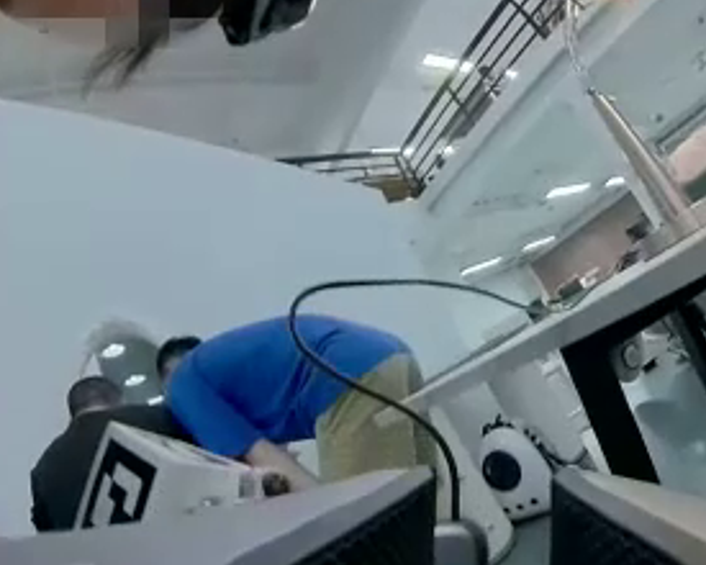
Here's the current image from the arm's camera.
### the depth at point (473,412) in centimeters? Round it. Answer in JSON.
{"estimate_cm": 172}

### Compare the depth of point (527,550) and point (522,453); which is closer to the camera? Answer in JSON.
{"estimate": "point (527,550)"}

### Is point (368,101) or is point (440,342) the farther one from the camera? Answer in JSON.
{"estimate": "point (368,101)"}

### i need the depth for point (504,473)
In centimeters, please. Round it. Answer in JSON.
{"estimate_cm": 143}

### I want to know how far point (396,168) is from the camera. In centimeters, please. Round it. Answer in JSON.
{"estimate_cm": 540}

### Calculate the distance from point (527,550) to point (504,473). In centimeters, please. Round it. Answer in JSON.
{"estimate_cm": 33}

